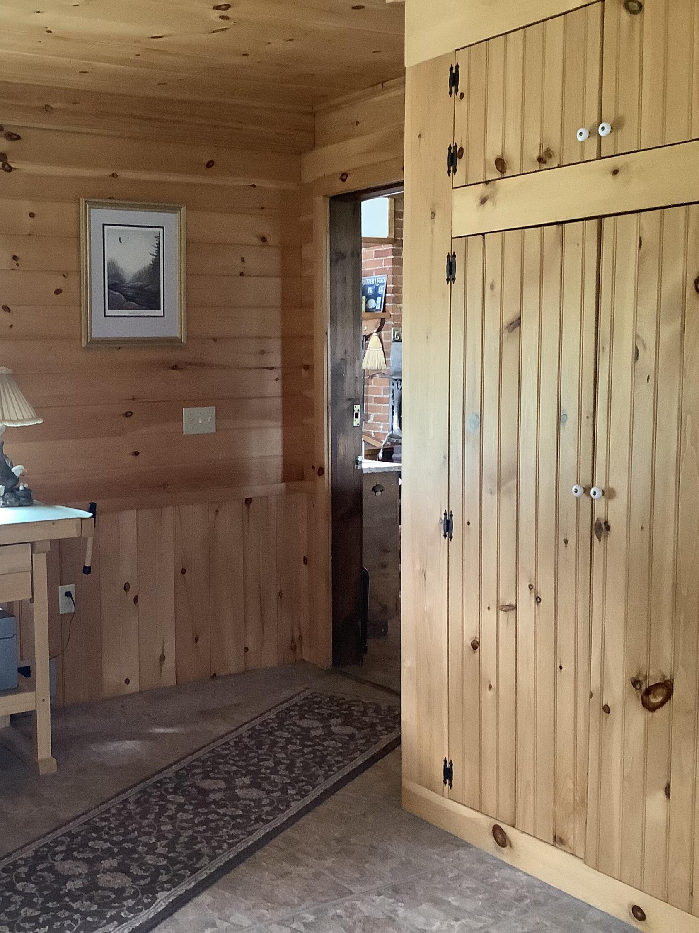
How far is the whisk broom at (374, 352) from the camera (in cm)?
827.0
